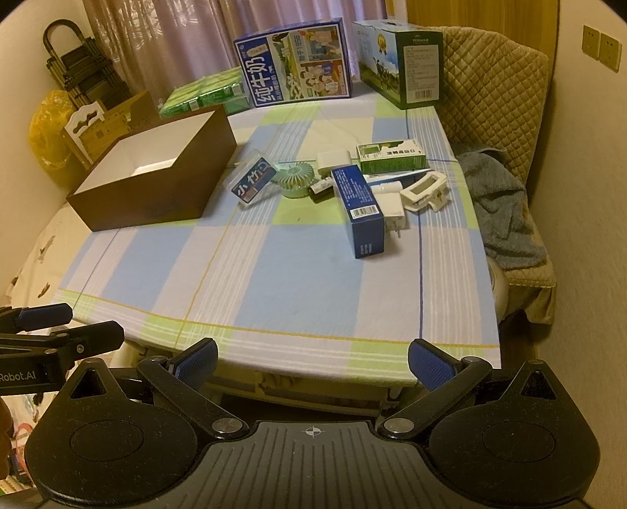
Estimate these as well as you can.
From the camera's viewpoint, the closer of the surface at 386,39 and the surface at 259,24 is the surface at 386,39.
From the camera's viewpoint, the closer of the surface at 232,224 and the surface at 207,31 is the surface at 232,224.
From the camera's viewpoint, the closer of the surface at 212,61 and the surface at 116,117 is the surface at 116,117.
